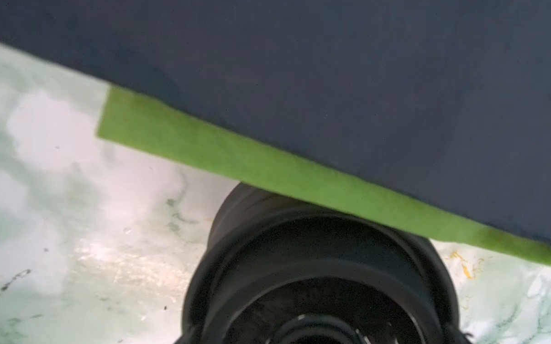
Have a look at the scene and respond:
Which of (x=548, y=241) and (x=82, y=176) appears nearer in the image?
(x=548, y=241)

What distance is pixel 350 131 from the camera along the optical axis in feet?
0.22

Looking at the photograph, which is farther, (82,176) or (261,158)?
(82,176)

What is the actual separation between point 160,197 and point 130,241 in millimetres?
21

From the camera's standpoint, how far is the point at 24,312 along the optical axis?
0.450 feet

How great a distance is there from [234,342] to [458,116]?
0.08 meters

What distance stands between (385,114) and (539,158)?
0.06m

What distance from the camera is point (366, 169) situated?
0.07m

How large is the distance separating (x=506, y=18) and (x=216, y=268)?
0.10 metres

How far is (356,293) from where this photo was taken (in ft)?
0.26

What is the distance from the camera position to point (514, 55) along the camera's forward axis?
74 mm

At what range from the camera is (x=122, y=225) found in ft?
0.44

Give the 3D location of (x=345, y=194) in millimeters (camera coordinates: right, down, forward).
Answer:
(18, 5, 75)

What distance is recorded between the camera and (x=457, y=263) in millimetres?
168

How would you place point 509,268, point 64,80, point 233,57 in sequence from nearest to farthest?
1. point 233,57
2. point 64,80
3. point 509,268

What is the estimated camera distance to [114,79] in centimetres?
5.4

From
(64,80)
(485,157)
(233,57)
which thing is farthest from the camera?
(64,80)

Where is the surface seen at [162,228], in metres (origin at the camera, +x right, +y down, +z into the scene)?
(-0.046, 0.022, 0.137)

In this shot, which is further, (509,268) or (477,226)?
(509,268)

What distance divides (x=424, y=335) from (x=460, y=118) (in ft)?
0.18

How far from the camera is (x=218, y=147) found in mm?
66

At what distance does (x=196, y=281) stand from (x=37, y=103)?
0.270 ft

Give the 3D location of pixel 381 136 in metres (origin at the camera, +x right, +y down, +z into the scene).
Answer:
(0.026, -0.008, 0.070)
